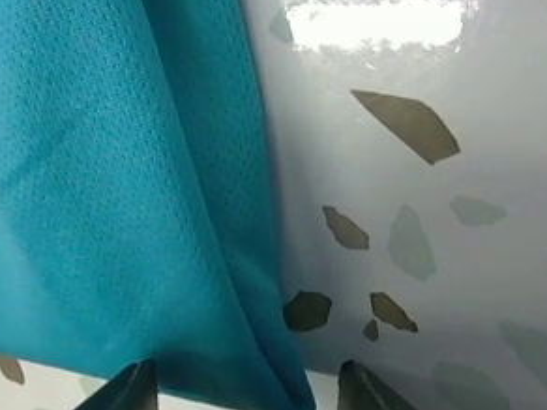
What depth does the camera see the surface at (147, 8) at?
5 inches

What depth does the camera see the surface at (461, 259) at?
5 inches

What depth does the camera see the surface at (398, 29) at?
4 inches

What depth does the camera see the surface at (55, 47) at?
5 inches

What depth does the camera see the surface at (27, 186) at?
5 inches

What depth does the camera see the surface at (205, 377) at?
6 inches

